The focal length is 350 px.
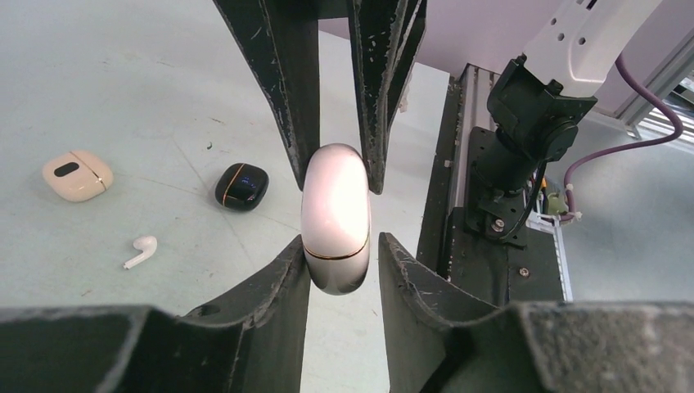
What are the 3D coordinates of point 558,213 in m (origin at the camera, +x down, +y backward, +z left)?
(0.019, -0.426, -0.255)

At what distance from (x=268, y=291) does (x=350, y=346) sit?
8.57 inches

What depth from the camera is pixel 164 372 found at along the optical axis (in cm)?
4.1

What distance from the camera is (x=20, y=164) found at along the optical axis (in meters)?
0.331

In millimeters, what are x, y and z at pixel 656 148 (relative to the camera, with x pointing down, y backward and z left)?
(-83, -591, -522)

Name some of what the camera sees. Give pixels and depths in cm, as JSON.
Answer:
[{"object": "beige case", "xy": [76, 175], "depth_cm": 30.7}, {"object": "table", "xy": [123, 74], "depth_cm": 45.1}, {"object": "black case", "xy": [242, 187], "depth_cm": 33.7}, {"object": "white charging case", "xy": [335, 217], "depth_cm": 10.9}]

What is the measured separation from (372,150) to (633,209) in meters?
0.504

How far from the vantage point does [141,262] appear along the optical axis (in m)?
0.291

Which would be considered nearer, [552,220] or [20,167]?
[20,167]

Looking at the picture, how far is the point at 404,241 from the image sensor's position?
1.182 feet

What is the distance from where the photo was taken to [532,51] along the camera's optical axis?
1.058ft

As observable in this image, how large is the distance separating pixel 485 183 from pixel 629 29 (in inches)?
7.58

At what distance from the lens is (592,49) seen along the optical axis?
0.280 metres

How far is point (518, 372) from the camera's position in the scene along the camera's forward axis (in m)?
0.038

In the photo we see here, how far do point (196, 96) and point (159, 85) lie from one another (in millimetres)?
51

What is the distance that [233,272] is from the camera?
0.302 m

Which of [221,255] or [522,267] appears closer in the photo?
[221,255]

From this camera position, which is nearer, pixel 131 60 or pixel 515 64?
pixel 515 64
